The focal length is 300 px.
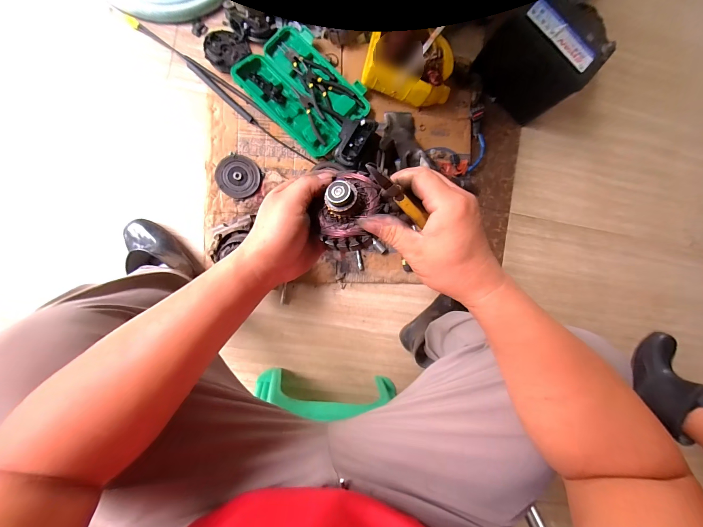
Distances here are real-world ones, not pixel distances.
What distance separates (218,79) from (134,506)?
33.91 inches

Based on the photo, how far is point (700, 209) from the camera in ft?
3.29

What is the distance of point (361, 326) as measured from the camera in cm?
79.6

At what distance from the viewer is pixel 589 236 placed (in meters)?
0.89

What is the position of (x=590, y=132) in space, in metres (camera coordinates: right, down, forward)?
(0.742, -0.407, 0.922)

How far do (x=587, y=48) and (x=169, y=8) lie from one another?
3.302 feet

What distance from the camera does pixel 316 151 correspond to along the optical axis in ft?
2.45

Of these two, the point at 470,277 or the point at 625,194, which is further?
the point at 625,194

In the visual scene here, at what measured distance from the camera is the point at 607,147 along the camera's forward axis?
2.936ft

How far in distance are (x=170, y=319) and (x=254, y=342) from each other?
1.771ft

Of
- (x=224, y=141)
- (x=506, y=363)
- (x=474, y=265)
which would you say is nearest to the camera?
(x=474, y=265)

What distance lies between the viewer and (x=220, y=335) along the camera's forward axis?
275 millimetres

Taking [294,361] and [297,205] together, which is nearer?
[297,205]

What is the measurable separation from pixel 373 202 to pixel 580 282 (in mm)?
913

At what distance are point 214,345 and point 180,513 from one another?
20.3 cm

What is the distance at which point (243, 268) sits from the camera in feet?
0.86

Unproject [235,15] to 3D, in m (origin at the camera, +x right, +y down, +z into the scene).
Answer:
(-0.299, -0.638, 0.762)

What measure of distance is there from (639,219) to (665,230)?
0.14 metres

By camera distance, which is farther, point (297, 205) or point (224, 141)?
point (224, 141)

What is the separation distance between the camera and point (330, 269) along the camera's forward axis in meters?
0.77

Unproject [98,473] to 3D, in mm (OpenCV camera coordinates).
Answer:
(-191, 159, 224)

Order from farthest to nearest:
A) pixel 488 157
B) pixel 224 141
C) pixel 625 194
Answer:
pixel 625 194, pixel 488 157, pixel 224 141

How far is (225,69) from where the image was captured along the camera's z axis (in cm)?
74.8
